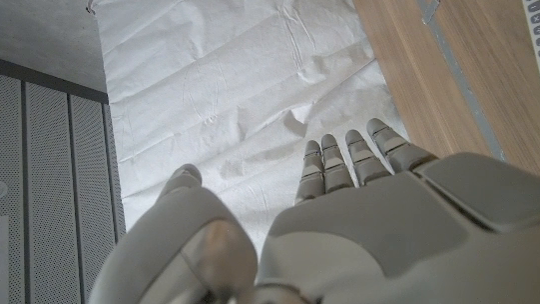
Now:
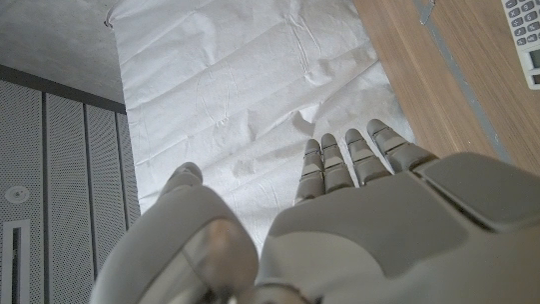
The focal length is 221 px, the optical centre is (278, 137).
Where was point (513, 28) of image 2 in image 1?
[535, 36]
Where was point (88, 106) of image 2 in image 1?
[73, 97]
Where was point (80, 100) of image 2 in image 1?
[64, 90]
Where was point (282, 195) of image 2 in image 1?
[272, 198]
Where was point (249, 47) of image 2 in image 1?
[239, 40]
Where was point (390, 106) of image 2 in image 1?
[386, 108]
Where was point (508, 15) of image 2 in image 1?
[530, 20]
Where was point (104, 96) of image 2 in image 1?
[90, 86]
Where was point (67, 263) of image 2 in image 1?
[49, 260]
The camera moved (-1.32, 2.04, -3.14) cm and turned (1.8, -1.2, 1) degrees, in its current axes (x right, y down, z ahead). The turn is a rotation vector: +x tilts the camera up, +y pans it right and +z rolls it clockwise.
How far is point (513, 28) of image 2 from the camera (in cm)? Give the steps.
Match in image 1: (535, 36)
Lens distortion: small, but non-square pixels can throw off triangulation
Depth: about 19.1 cm
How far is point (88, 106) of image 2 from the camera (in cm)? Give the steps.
Match in image 1: (73, 97)
Lens distortion: small
Corrected for the turn = (73, 97) rotated by (-1.8, 1.2, -1) degrees = (82, 108)
Shift in x = 82 - 88 = -6 px, too small to triangulate
Depth: about 139.1 cm
